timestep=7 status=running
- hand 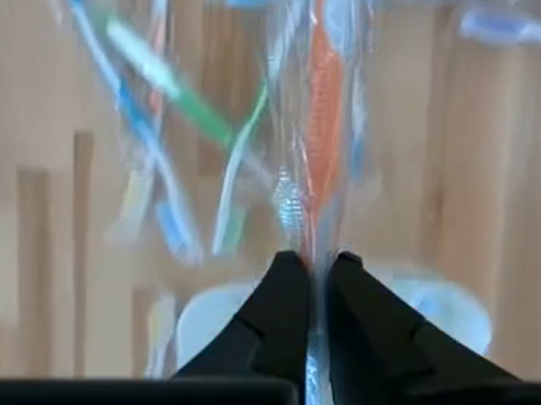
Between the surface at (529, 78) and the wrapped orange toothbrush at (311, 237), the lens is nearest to the wrapped orange toothbrush at (311, 237).
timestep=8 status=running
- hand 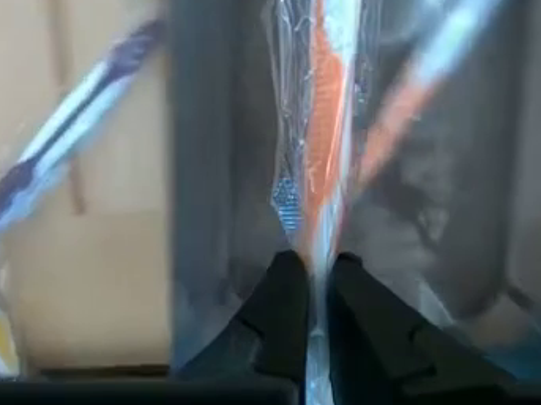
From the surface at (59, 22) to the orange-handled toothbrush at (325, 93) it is 14.7 centimetres.
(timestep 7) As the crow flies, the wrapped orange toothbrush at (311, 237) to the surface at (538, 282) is 22.6 centimetres.
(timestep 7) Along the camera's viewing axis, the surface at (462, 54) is 27.3 centimetres out.
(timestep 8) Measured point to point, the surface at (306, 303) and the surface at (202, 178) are 13.8 centimetres apart.
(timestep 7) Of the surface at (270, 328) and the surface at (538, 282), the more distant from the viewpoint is the surface at (538, 282).
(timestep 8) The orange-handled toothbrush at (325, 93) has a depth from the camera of 10.5 centimetres.
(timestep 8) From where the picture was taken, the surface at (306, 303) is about 8.2 centimetres away.
